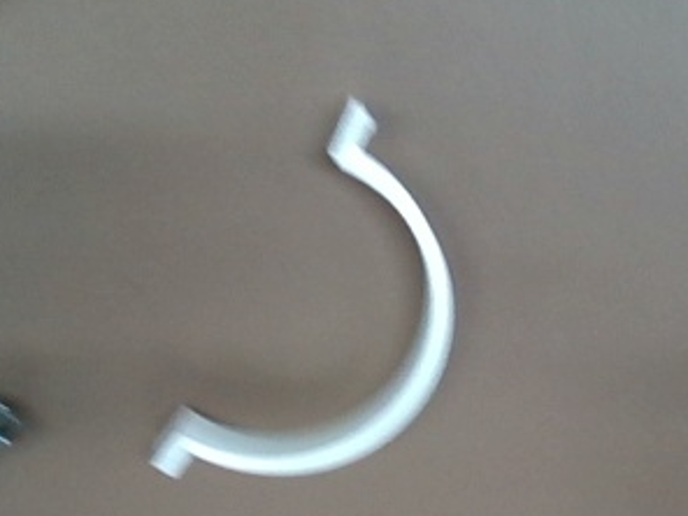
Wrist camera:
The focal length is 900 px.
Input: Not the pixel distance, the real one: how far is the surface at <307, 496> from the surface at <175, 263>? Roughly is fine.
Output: 0.14 m
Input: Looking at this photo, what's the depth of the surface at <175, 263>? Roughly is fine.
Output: 0.42 m
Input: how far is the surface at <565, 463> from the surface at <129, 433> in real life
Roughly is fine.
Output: 0.22 m
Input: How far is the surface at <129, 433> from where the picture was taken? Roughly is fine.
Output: 0.44 m
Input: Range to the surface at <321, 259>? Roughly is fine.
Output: 0.42 m
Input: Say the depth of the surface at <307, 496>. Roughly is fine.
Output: 0.45 m
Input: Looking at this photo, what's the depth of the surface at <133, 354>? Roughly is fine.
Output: 0.43 m
